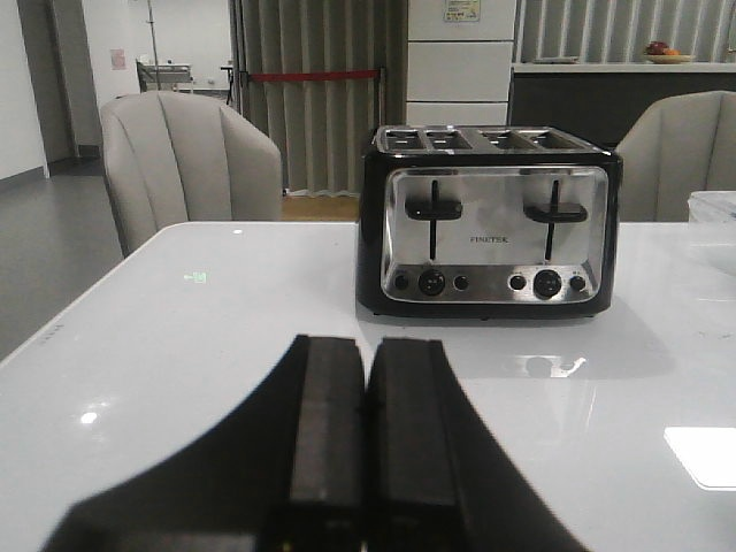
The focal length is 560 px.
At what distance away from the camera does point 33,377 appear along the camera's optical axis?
0.483 m

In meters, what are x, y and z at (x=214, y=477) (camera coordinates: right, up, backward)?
(-0.019, -0.027, -0.069)

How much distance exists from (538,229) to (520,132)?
0.576 feet

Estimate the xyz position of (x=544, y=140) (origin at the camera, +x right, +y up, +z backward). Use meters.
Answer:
(0.201, 0.125, -0.647)

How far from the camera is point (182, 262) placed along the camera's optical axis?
0.745 m

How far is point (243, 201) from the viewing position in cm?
159.8

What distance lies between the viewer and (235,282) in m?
0.684

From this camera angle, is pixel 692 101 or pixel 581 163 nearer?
pixel 581 163

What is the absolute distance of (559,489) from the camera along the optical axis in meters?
0.362

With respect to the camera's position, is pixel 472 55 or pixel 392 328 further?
pixel 472 55

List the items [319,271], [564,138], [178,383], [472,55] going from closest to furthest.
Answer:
[178,383] → [564,138] → [319,271] → [472,55]

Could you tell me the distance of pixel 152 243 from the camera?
2.694 ft

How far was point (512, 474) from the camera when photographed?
77 millimetres

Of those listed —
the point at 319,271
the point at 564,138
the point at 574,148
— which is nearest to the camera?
the point at 574,148

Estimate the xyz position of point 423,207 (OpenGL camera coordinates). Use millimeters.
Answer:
(52, 40, -532)

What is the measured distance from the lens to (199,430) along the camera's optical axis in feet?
1.361

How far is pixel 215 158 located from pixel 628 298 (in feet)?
3.879

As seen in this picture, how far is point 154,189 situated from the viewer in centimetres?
137.3

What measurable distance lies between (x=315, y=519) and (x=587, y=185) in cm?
51.9

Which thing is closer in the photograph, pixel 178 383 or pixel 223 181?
pixel 178 383

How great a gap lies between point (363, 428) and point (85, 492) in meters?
0.345

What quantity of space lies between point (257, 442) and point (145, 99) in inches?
59.54

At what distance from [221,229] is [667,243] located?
2.189ft
